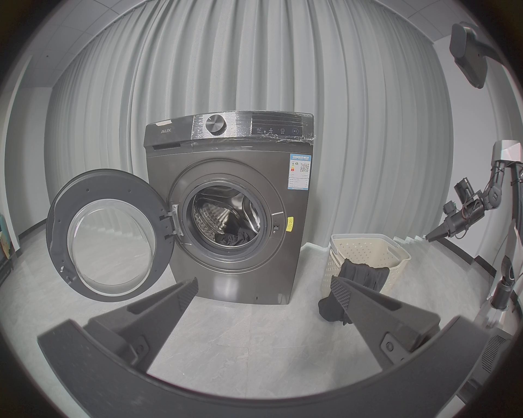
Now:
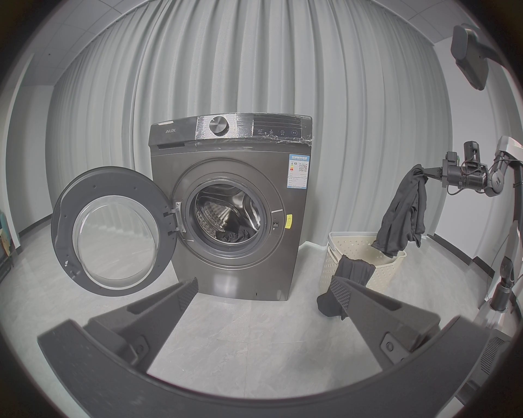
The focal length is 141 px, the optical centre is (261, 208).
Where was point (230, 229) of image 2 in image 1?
[230, 231]
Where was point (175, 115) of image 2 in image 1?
[172, 115]
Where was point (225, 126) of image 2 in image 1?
[223, 124]
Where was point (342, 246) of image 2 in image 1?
[344, 248]
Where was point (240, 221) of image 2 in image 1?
[239, 223]
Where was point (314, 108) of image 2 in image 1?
[314, 107]
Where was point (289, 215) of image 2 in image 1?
[290, 218]
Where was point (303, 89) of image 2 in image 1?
[303, 88]
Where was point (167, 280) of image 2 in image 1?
[166, 282]
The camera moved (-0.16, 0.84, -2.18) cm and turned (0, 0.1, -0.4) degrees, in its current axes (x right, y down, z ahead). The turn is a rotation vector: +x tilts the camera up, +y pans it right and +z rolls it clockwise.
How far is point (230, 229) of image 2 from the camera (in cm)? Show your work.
Match in image 1: (230, 231)
Lens distortion: small
Without the rotation = (230, 231) rotated by (0, -0.1, 0.4) degrees = (230, 231)
Disparity in y = 231 − 229 = 2 px, too small to triangulate
Depth by eye ≈ 85.3 cm
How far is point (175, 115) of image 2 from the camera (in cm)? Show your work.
Match in image 1: (172, 115)
Lens distortion: too large to triangulate
Depth by eye ≈ 82.9 cm
